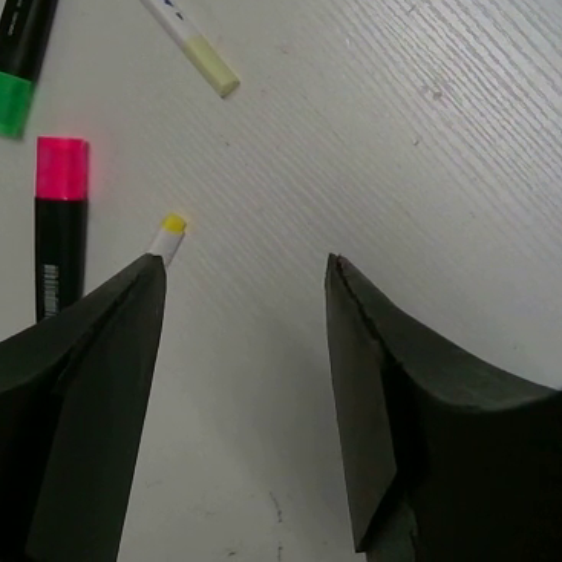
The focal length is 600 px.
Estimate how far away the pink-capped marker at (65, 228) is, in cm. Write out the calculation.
Actual span ~ 2.5 cm
Opposite edges: (35, 228), (84, 228)
Span in the image = 84 - 35 = 49 px
Distance from the camera = focal length * actual span / span in the image = 600 * 2.5 / 49 = 30.6 cm
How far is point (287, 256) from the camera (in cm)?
29.2
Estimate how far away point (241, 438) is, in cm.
30.2
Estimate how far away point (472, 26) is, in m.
0.266
